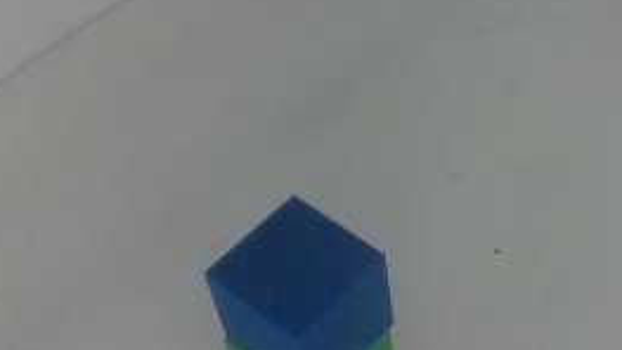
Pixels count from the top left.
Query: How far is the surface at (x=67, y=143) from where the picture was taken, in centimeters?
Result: approximately 72.6 cm
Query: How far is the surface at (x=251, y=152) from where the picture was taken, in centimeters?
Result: approximately 70.3 cm
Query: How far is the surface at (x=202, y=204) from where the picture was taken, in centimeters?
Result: approximately 68.0 cm
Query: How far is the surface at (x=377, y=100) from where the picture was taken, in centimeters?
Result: approximately 71.3 cm
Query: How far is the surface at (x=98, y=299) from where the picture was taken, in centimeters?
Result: approximately 64.5 cm
